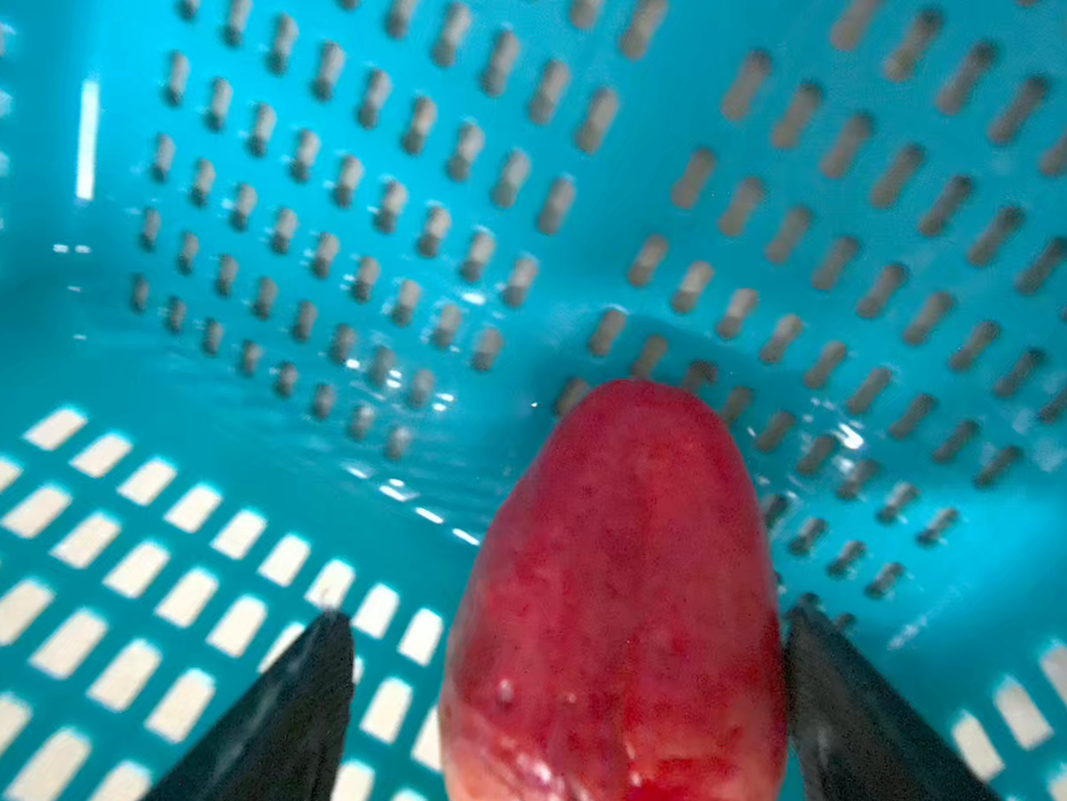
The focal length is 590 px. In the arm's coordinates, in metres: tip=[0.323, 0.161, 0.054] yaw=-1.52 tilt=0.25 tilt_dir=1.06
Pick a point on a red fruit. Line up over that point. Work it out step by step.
Red fruit: pixel (615, 618)
Going straight down, the gripper lands at: (561, 653)
Gap right in the image ≈ 0.008 m
Gap up in the image ≈ 0.008 m
Image right, in the arm's axes = (cos(yaw), sin(yaw)) = (cos(-1.52), sin(-1.52)) = (0.051, -0.999)
Image up, in the arm's axes = (-sin(yaw), cos(yaw)) = (0.999, 0.051)
Move = gap right * image right + gap up * image up = 0.008 * (0.051, -0.999) + 0.008 * (0.999, 0.051) = (0.008, -0.008) m
New position = tip + move = (0.323, 0.161) + (0.008, -0.008) = (0.331, 0.153) m
Distance to move = sqrt(0.008^2 + (-0.008)^2) = 0.011 m
Lined up already (within 0.02 m)? 0.011 < 0.02, so yes
